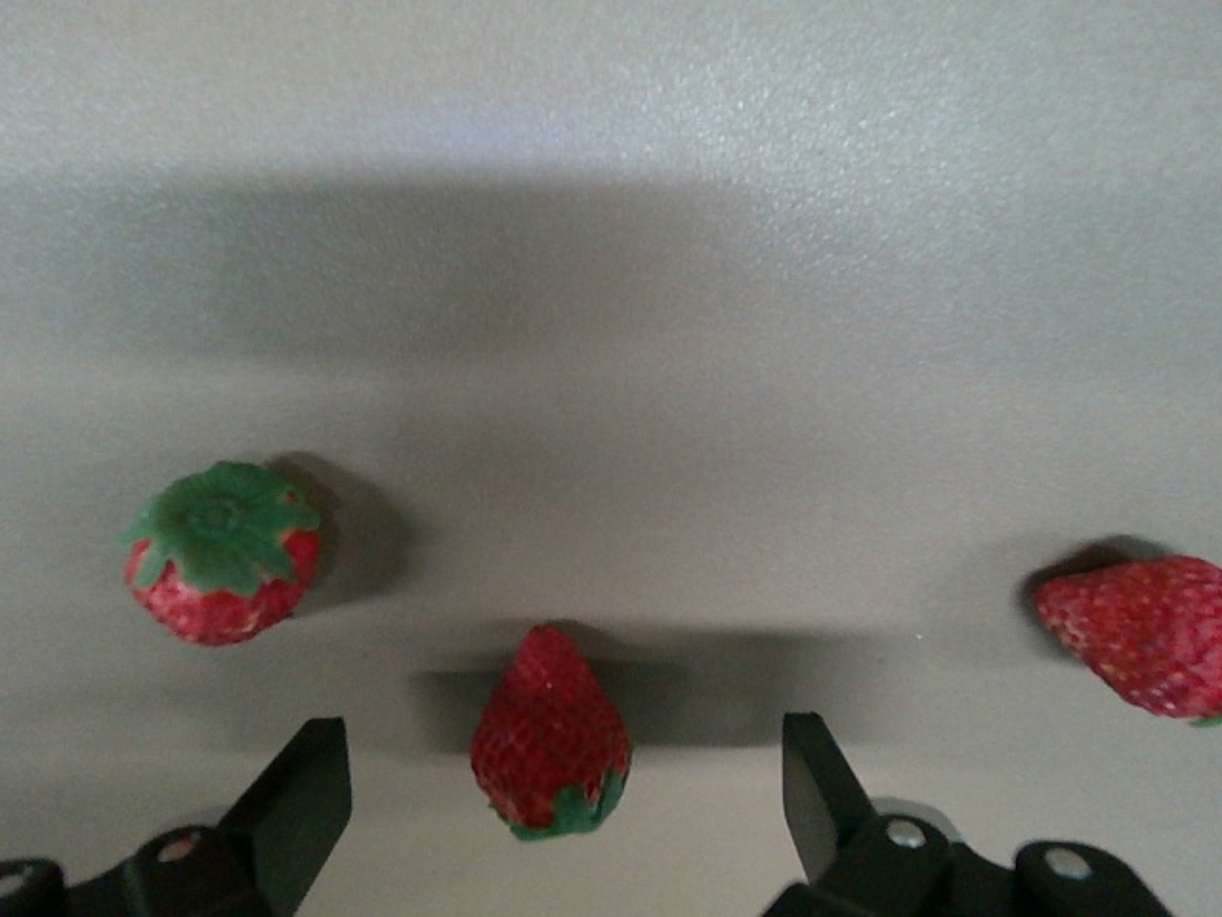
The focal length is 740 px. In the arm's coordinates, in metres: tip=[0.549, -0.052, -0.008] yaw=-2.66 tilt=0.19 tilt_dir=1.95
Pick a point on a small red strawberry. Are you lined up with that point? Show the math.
Small red strawberry: pixel (1138, 619)
Spot straight below the gripper: (567, 730)
Gap right in the picture ~ 0.104 m
Gap up in the picture ~ 0.039 m
Picture right, in the arm's axes = (cos(yaw), sin(yaw)) = (cos(-2.66), sin(-2.66)) = (-0.886, -0.463)
Picture up, in the arm's axes = (-sin(yaw), cos(yaw)) = (0.463, -0.886)
Move = gap right * picture right + gap up * picture up = 0.104 * (-0.886, -0.463) + 0.039 * (0.463, -0.886) = (-0.074, -0.083) m
New position = tip + move = (0.549, -0.052) + (-0.074, -0.083) = (0.475, -0.135) m
Length of the move = sqrt((-0.074)**2 + (-0.083)**2) = 0.111 m
Lined up (within 0.02 m)? 0.111 >= 0.02, so no
